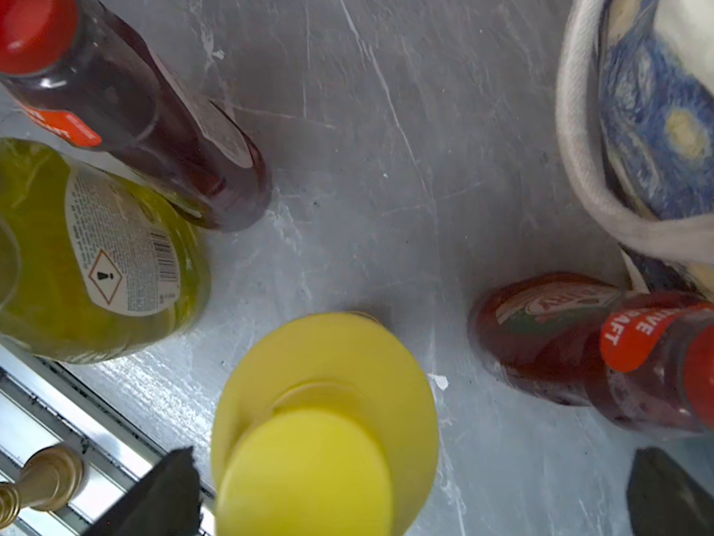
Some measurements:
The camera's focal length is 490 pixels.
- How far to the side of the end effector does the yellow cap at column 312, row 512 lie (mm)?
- 16 millimeters left
